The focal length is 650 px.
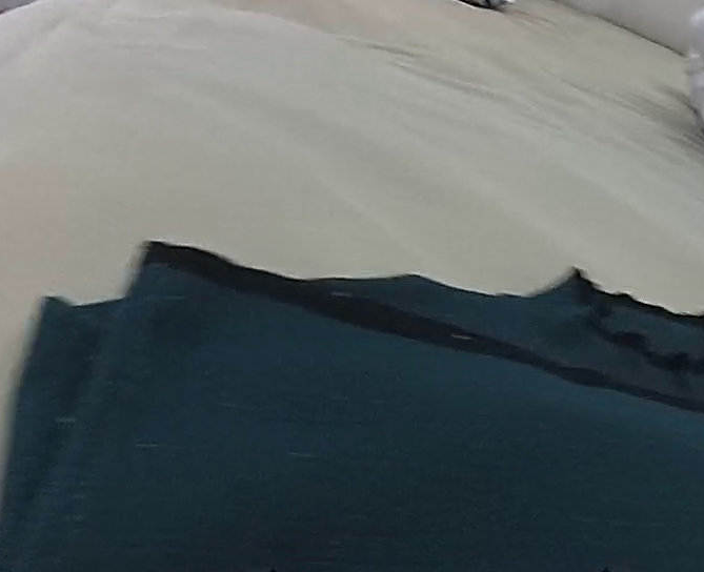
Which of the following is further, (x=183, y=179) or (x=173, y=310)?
(x=183, y=179)

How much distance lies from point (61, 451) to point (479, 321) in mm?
158

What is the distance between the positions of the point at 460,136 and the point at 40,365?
13.15 inches

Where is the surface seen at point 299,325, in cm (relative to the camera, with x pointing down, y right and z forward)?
(1.3, -1.7, 21.1)

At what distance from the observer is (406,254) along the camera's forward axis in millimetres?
283

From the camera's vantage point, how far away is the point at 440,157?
39.3cm

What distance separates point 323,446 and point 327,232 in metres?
0.130

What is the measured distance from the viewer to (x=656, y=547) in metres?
0.166

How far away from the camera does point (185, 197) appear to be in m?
0.283

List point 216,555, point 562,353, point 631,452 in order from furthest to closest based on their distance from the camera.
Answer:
point 562,353 → point 631,452 → point 216,555

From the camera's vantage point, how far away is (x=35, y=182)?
0.881ft

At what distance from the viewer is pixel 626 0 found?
136.0 centimetres

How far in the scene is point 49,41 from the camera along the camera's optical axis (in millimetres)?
439

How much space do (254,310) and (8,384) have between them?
3.27 inches

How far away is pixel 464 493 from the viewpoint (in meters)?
0.168

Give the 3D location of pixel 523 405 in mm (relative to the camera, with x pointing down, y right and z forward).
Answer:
(39, 56, 203)

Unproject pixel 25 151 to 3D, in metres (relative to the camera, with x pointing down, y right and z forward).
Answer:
(-0.073, -0.163, 0.290)

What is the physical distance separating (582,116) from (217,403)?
541mm

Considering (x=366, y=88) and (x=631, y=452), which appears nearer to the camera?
(x=631, y=452)

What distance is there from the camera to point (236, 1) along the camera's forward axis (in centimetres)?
64.2

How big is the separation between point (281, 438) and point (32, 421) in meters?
0.070

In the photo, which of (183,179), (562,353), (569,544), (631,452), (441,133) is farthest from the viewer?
(441,133)

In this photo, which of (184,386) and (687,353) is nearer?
(184,386)
